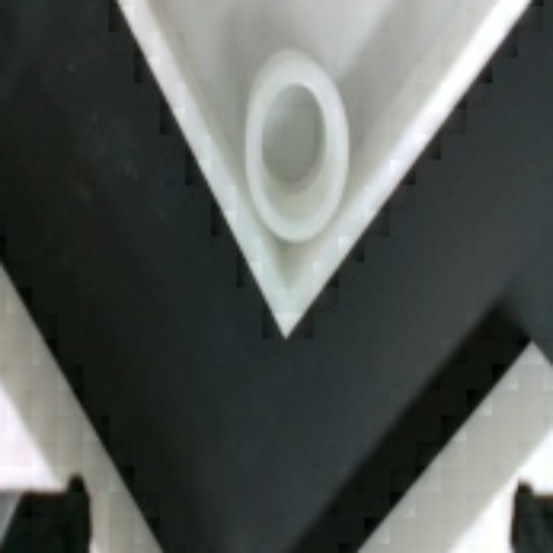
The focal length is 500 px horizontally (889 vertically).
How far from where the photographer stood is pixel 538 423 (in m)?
0.18

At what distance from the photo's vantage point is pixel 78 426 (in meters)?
0.19

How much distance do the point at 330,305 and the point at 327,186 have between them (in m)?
0.04

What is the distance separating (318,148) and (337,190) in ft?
0.10

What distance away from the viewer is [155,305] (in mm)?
194

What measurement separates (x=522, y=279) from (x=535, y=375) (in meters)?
0.02

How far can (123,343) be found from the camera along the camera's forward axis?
19.6 cm

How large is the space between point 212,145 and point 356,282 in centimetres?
7.3

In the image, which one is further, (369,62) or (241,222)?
(369,62)

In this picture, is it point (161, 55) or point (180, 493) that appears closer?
point (161, 55)

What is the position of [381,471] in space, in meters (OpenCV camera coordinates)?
(0.044, 0.046, 0.213)

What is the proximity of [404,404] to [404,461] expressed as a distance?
0.048 feet

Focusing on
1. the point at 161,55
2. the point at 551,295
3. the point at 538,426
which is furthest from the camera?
the point at 551,295

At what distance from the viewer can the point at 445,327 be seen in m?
0.20

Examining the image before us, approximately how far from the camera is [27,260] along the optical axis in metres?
0.19

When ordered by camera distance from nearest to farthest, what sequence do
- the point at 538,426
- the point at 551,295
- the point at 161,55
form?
the point at 161,55 → the point at 538,426 → the point at 551,295

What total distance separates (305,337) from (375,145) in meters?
0.05

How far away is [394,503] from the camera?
0.22 m

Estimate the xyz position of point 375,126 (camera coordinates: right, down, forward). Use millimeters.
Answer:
(36, -31, 185)

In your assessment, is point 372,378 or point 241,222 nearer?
point 241,222

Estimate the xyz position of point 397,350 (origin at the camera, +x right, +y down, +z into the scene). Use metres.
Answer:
(0.049, 0.017, 0.204)

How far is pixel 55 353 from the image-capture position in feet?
0.64

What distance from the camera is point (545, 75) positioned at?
0.623ft
